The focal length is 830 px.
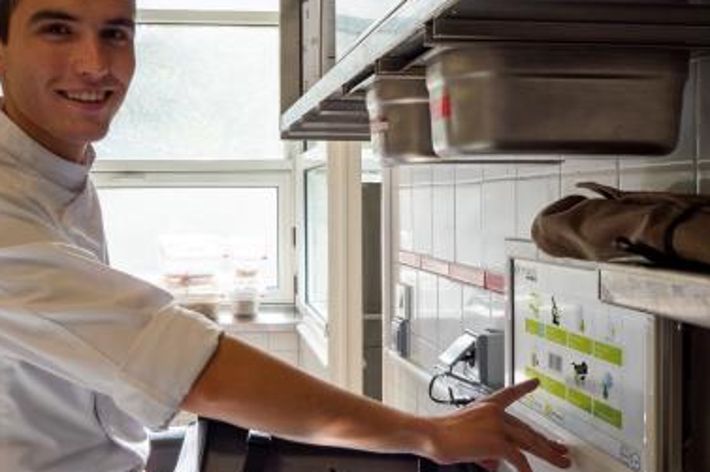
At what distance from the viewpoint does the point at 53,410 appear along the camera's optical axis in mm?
1149

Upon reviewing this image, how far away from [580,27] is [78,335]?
60 centimetres

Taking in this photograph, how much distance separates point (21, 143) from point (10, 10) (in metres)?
0.21

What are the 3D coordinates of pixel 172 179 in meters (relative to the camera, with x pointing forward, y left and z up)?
(4.07, 0.91, 0.28)

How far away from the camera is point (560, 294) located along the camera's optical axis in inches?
42.7

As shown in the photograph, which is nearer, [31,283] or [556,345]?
[31,283]

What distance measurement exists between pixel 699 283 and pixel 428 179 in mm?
1238

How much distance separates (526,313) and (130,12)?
748mm

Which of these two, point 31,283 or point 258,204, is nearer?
point 31,283

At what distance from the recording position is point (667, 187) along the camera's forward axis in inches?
38.0

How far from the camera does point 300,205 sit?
162 inches

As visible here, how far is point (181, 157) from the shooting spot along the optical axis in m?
4.12

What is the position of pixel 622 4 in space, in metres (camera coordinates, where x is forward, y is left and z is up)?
(0.67, -0.21, 0.18)

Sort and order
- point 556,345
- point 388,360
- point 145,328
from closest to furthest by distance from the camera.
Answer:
point 145,328
point 556,345
point 388,360

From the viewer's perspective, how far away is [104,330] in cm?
90

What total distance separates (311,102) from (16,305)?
65cm

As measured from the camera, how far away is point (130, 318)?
2.93ft

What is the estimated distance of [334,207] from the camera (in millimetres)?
2626

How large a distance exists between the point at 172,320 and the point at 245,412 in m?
0.13

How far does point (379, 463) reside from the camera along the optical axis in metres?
1.40

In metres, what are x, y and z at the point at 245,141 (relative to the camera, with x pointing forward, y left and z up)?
(4.16, 0.55, 0.47)

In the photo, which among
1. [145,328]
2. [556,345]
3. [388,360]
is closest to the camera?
[145,328]

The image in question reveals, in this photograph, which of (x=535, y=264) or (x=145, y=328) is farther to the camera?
(x=535, y=264)
